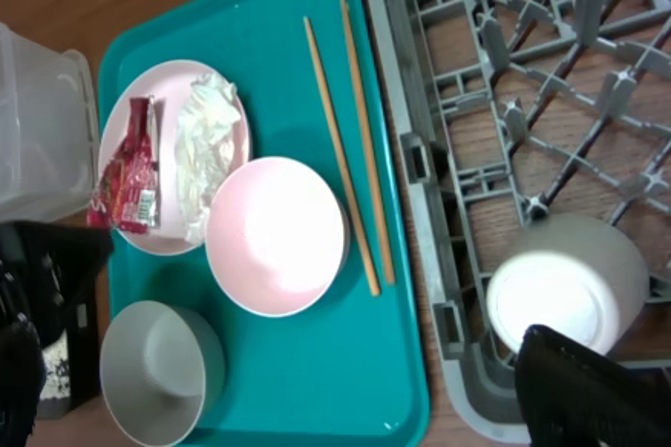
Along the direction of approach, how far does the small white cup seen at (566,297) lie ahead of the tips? The fingertips would draw even with the small white cup seen at (566,297) after a forward move of 4.3 inches.
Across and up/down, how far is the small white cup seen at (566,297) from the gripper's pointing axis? The alignment correction needed for the small white cup seen at (566,297) in the gripper's frame is 5.2 inches right and 3.0 inches down.
